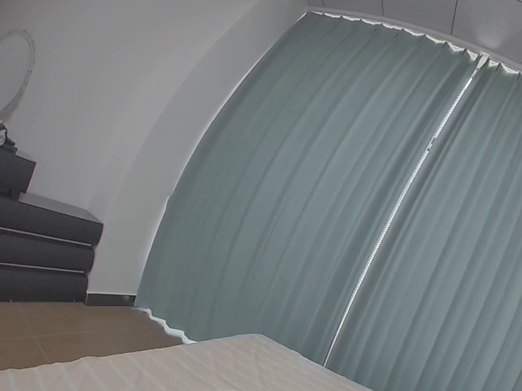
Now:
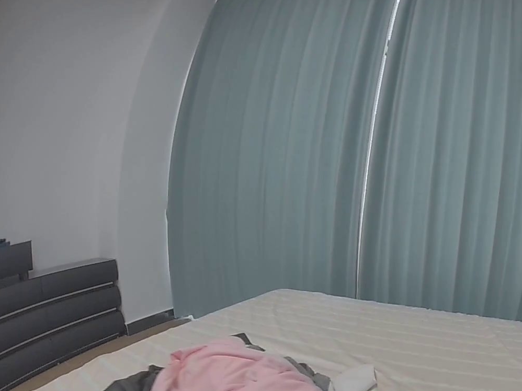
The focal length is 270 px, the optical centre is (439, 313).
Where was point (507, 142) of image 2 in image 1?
[500, 269]
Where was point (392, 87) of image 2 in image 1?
[421, 187]
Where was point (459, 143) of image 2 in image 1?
[460, 258]
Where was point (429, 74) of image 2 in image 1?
[456, 188]
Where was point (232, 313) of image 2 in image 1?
[215, 353]
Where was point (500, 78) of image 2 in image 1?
[512, 212]
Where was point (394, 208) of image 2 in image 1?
[386, 296]
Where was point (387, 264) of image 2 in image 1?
[364, 342]
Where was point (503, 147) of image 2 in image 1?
[495, 273]
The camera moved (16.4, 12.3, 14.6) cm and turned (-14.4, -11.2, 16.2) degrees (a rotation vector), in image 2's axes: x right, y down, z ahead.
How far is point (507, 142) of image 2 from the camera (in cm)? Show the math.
In image 1: (500, 269)
Lens distortion: too large to triangulate
Depth ≈ 128.4 cm
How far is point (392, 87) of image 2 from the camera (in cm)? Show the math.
In image 1: (421, 187)
Lens distortion: too large to triangulate
Depth ≈ 122.6 cm
